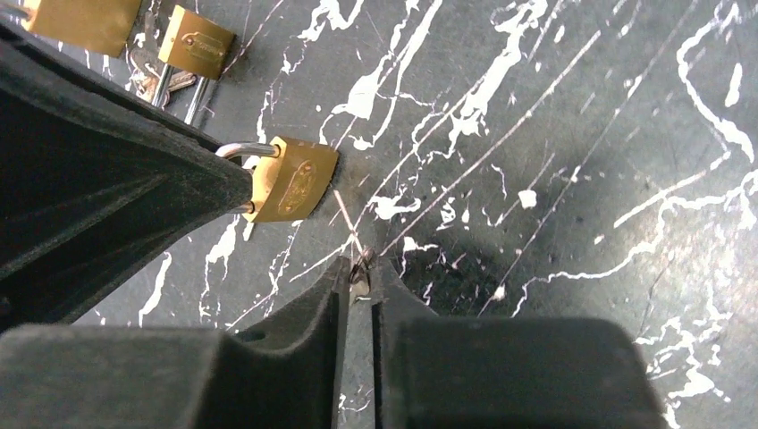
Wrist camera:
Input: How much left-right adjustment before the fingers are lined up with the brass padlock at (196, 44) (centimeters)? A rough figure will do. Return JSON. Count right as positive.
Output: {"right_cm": -8}
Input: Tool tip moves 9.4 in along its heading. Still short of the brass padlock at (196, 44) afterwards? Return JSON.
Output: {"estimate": false}
